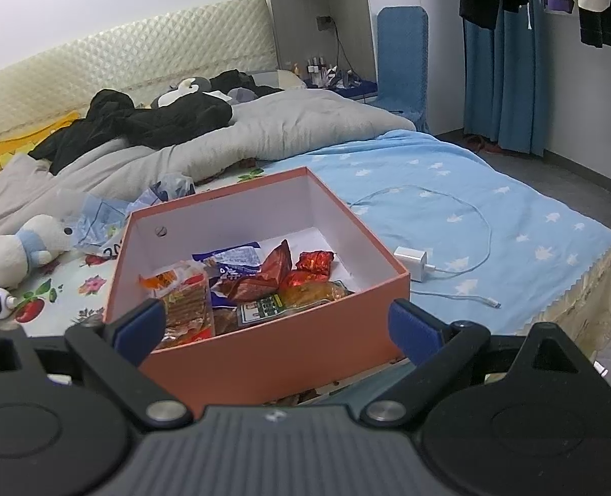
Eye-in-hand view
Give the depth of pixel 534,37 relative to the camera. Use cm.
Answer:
156.0
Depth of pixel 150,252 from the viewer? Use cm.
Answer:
60.4
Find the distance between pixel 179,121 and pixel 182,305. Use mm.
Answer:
720
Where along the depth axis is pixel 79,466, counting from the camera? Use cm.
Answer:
4.0
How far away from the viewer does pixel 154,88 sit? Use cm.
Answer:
182.7
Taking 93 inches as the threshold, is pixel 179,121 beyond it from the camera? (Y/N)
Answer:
N
